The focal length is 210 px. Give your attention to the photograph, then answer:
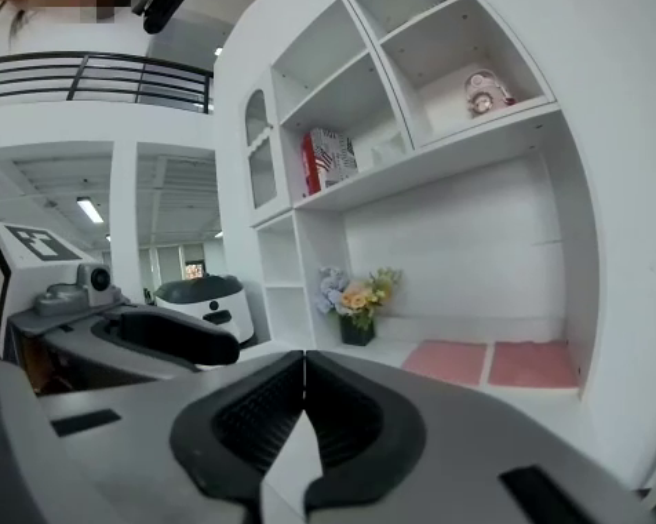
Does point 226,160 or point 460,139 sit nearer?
point 460,139

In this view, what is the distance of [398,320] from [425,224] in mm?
329

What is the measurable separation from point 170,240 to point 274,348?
14.229ft

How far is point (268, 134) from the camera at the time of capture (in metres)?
0.661

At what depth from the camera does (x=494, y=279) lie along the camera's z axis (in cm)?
49.2

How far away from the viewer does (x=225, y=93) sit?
1.452 meters

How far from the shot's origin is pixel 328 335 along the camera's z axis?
701 millimetres

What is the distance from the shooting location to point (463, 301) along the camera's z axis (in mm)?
554

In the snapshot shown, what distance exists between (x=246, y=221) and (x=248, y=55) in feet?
4.468

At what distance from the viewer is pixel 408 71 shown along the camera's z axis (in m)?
0.437

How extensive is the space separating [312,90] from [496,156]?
0.796 m

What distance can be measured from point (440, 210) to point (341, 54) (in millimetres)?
724

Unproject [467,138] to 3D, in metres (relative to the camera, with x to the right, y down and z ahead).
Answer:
(0.257, -0.215, 0.304)

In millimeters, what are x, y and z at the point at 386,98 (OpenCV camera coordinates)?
(203, -529, 560)

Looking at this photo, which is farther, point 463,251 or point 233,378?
point 463,251

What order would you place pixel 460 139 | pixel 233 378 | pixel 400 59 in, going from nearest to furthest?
1. pixel 233 378
2. pixel 460 139
3. pixel 400 59

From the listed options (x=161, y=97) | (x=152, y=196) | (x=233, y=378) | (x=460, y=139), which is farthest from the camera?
(x=152, y=196)

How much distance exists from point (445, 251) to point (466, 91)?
1.436 ft

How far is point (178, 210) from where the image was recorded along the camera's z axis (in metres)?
3.149

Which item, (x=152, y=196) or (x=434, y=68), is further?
(x=152, y=196)

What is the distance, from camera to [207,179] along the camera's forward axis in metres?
2.396

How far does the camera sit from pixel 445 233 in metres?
0.566

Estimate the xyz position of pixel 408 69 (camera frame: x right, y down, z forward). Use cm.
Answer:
(24.0, -52.9, 43.2)
